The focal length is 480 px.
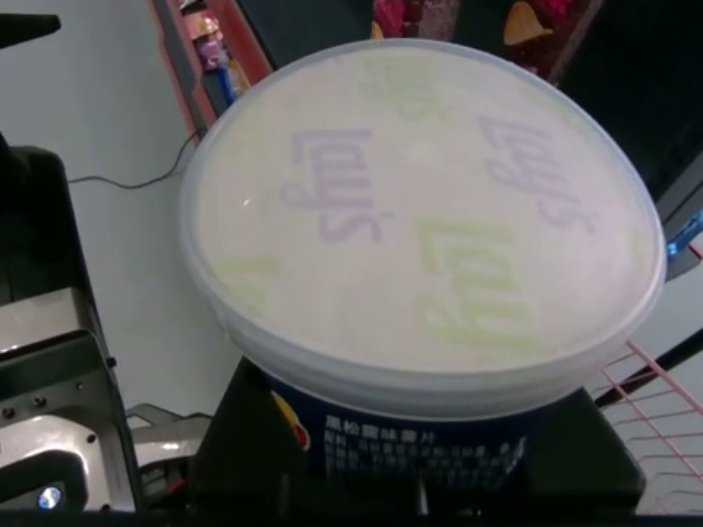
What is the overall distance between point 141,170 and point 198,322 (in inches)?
23.13

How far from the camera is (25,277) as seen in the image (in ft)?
1.49

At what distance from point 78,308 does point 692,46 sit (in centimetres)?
58.4

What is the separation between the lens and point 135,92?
173.6 cm

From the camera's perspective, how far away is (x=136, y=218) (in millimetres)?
1491

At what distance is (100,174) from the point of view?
1.56 meters

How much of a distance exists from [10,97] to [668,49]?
6.806ft

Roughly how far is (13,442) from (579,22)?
0.56m

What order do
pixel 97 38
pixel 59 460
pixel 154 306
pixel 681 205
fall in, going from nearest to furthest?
pixel 59 460
pixel 681 205
pixel 154 306
pixel 97 38

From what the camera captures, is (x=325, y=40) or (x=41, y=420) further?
(x=325, y=40)

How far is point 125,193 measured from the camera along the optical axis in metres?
1.54

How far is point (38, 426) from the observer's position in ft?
1.30

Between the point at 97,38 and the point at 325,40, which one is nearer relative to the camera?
the point at 325,40

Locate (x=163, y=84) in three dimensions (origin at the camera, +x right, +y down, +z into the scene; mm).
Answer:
(-692, -660, 1753)

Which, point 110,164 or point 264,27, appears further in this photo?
point 110,164

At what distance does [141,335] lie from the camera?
131.0cm

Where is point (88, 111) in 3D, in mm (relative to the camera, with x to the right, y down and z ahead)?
(-939, -542, 1698)

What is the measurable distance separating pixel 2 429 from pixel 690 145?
63.8 centimetres

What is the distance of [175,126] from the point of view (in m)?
1.65

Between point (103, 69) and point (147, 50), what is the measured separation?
18.0 cm

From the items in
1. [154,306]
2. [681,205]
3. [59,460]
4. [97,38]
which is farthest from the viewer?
[97,38]

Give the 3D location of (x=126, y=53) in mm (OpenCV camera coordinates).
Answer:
(-873, -817, 1848)

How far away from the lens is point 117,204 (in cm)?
151.9
